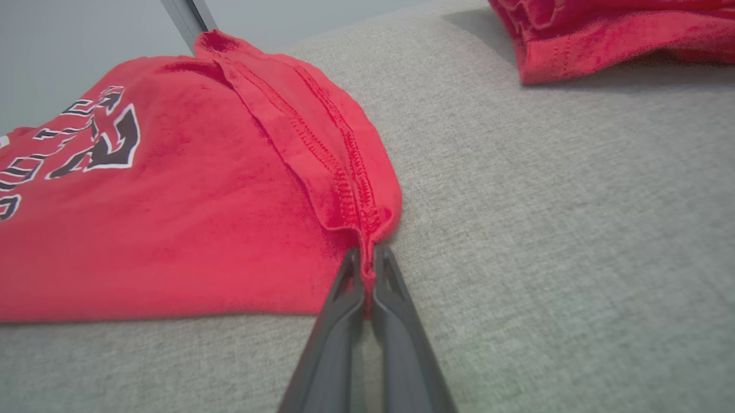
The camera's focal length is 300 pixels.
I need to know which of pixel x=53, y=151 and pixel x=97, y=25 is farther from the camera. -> pixel x=97, y=25
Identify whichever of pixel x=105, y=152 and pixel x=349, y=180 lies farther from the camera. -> pixel x=105, y=152
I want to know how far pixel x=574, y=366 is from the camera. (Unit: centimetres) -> 7.0 centimetres
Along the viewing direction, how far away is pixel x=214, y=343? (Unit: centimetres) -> 8.8 centimetres
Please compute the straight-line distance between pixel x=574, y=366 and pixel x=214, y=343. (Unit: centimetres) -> 10.1 centimetres
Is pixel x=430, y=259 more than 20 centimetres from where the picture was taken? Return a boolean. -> false
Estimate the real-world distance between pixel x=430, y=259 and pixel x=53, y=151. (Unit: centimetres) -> 26.8 centimetres
